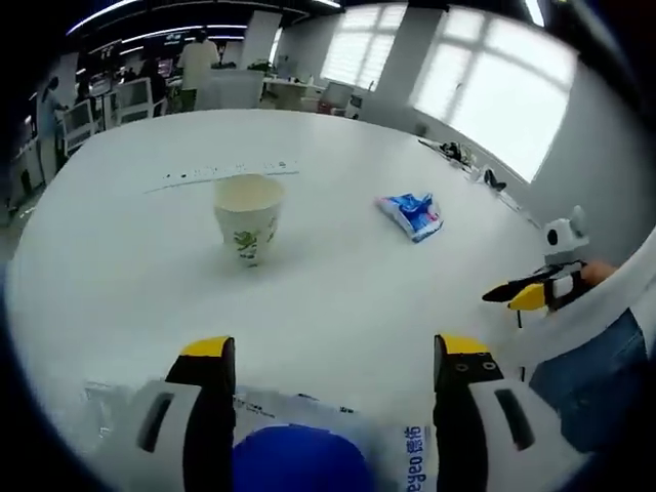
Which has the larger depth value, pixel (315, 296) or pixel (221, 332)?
pixel (315, 296)

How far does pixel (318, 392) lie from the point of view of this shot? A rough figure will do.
151 mm

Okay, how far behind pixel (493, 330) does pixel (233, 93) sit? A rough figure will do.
802 mm

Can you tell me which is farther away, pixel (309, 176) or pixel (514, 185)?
pixel (514, 185)

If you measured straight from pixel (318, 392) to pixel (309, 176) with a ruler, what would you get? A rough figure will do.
358 mm

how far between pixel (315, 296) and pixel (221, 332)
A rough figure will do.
102 mm

